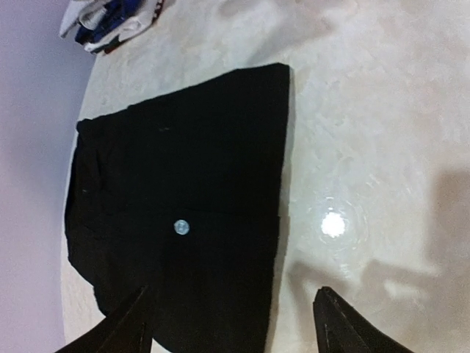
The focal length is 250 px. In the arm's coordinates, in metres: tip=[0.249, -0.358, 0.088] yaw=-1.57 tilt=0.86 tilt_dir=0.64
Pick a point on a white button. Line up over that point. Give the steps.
White button: at (181, 226)
Going straight down, the gripper lands at: (302, 271)
Gap right in the picture ≈ -0.081 m
Gap up in the picture ≈ 0.032 m
Picture right, in the arm's axes = (cos(yaw), sin(yaw)) = (cos(-1.57), sin(-1.57)) = (0.001, -1.000)
Picture up, in the arm's axes = (-sin(yaw), cos(yaw)) = (1.000, 0.001)
Move = gap right * picture right + gap up * picture up = -0.081 * (0.001, -1.000) + 0.032 * (1.000, 0.001) = (0.032, 0.081) m
Target = tip + move = (0.249, -0.358) + (0.032, 0.081) = (0.281, -0.277) m
Distance to move = sqrt(0.032^2 + 0.081^2) = 0.087 m
Already lined up (within 0.02 m)? 0.087 >= 0.02, so no
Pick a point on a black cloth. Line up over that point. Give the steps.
Black cloth: at (193, 154)
Going straight down, the gripper lands at: (302, 271)
Gap right in the picture ≈ -0.077 m
Gap up in the picture ≈ 0.089 m
Picture right, in the arm's axes = (cos(yaw), sin(yaw)) = (cos(-1.57), sin(-1.57)) = (0.001, -1.000)
Picture up, in the arm's axes = (-sin(yaw), cos(yaw)) = (1.000, 0.001)
Move = gap right * picture right + gap up * picture up = -0.077 * (0.001, -1.000) + 0.089 * (1.000, 0.001) = (0.089, 0.077) m
Target = tip + move = (0.249, -0.358) + (0.089, 0.077) = (0.338, -0.281) m
Distance to move = sqrt(0.089^2 + 0.077^2) = 0.118 m
Already lined up (within 0.02 m)? 0.118 >= 0.02, so no
